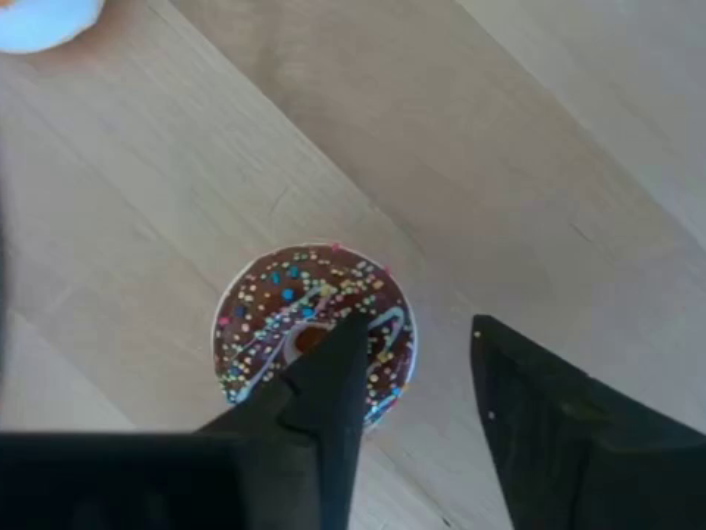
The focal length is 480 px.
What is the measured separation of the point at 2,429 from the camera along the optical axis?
154 millimetres

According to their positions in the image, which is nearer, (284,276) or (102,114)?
(284,276)

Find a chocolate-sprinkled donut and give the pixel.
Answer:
(314,337)

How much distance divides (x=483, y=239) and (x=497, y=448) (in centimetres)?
5.4

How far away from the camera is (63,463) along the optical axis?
3.5 cm

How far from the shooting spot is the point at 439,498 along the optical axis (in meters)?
0.136

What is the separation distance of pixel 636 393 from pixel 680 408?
0.48 inches

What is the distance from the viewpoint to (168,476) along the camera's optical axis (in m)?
0.035

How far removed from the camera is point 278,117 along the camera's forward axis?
12.7cm

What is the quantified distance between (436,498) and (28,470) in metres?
0.123

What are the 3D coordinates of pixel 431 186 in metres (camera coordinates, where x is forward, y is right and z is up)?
(0.124, 0.021, 0.021)

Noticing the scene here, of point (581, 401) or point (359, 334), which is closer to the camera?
point (581, 401)

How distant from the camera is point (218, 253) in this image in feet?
0.442

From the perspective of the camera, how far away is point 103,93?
0.436ft

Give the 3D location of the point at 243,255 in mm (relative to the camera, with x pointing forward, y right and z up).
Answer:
(134, -30, 3)

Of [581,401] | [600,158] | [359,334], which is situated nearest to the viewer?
[581,401]

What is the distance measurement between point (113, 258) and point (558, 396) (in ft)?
0.406

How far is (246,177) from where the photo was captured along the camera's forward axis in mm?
131
